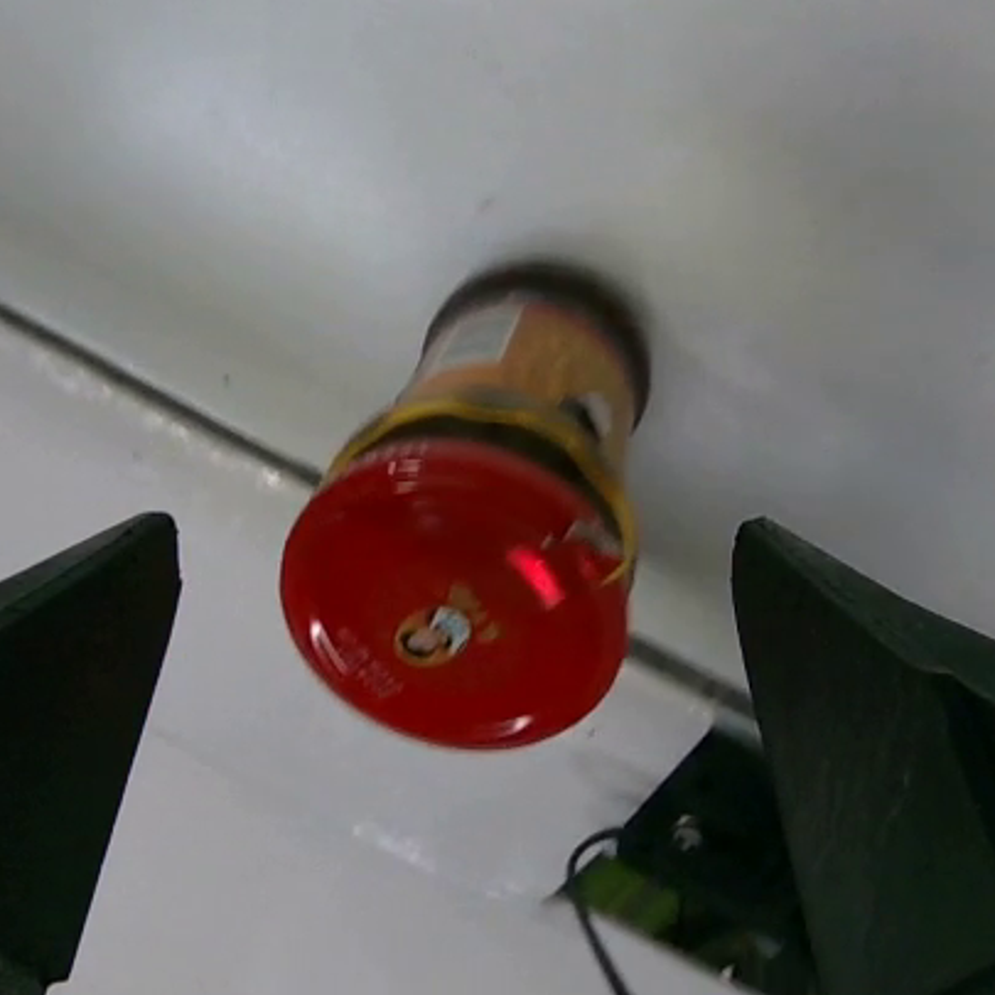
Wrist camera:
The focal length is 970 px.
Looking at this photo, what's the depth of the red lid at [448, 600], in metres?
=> 0.172
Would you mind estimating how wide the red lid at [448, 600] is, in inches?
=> 2.5
